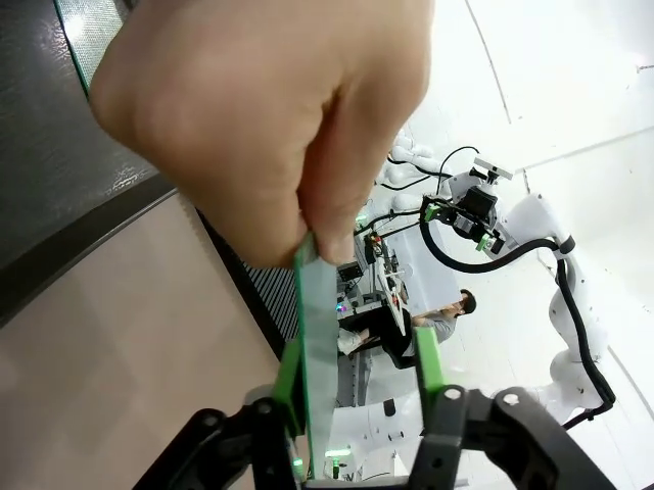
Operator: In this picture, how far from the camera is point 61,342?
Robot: 0.204 metres.
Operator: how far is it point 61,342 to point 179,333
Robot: 0.138 metres.
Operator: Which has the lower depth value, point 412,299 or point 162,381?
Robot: Point 162,381.
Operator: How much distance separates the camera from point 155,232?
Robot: 0.345 metres.
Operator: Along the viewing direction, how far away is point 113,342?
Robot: 0.252 metres.
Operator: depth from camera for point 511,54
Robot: 3.308 metres.
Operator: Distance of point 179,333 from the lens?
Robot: 0.335 metres.
